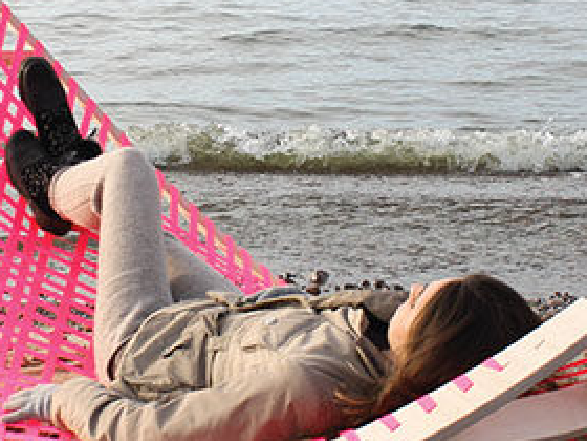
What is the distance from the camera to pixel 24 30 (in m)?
3.83

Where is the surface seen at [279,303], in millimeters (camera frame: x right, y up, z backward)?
(-35, -197, -2792)

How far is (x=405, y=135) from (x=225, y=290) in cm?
656

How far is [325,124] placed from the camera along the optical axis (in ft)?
32.8

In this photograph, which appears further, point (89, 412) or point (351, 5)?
point (351, 5)

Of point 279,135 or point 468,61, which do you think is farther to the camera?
point 468,61

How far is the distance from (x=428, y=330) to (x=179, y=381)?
72cm

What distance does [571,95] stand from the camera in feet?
37.9

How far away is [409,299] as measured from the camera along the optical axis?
2332 millimetres

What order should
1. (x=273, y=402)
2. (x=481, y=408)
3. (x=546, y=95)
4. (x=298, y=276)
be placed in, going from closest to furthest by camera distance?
(x=481, y=408)
(x=273, y=402)
(x=298, y=276)
(x=546, y=95)

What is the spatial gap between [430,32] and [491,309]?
1359 cm

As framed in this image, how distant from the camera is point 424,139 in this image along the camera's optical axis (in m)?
9.43

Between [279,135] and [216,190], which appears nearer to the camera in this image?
[216,190]

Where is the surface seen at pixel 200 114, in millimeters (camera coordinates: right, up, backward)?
(-832, 944, -10347)

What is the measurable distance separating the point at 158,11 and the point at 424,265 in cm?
1171

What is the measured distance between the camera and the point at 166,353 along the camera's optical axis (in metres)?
2.79

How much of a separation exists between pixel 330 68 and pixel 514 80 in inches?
76.3

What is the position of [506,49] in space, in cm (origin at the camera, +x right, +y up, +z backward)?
(252, 205, -1431)

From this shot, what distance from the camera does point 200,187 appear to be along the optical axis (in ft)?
26.5

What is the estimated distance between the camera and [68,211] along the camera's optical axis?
3366mm

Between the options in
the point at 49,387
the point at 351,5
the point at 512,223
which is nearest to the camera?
the point at 49,387

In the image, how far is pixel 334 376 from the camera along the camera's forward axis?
2.35 meters

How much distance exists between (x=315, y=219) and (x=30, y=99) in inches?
141
